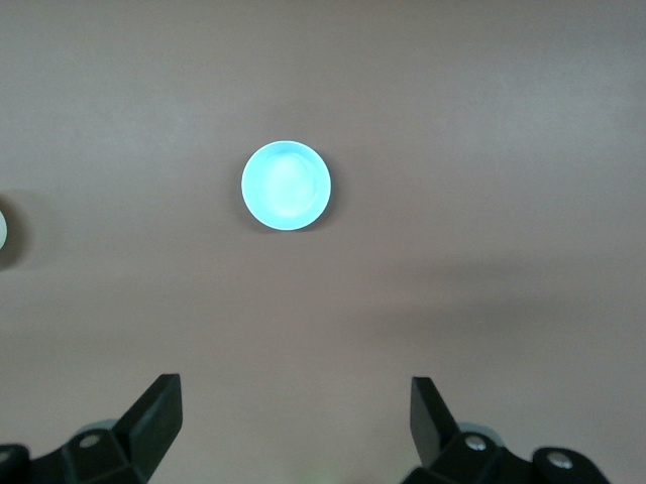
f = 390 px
Question: From the wrist camera view, is the blue bowl at pixel <286, 175> on the gripper's left side?
Answer: yes

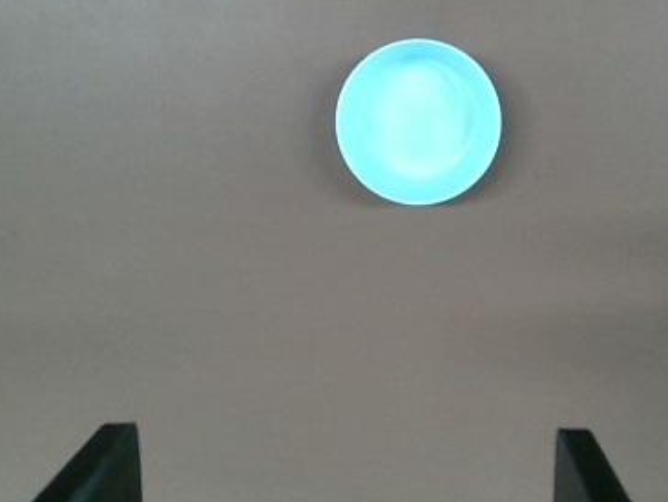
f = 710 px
Question: From the wrist camera view, is the blue bowl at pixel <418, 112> on the gripper's left side?
Answer: no

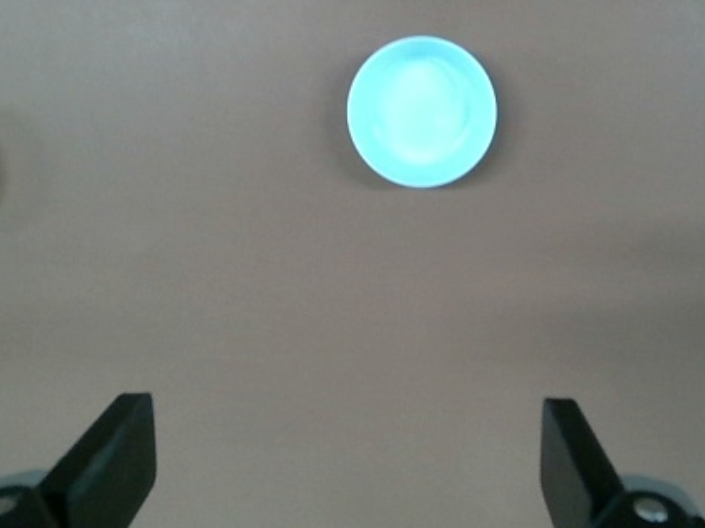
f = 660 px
Question: From the wrist camera view, is the blue bowl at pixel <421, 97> on the gripper's left side?
Answer: no

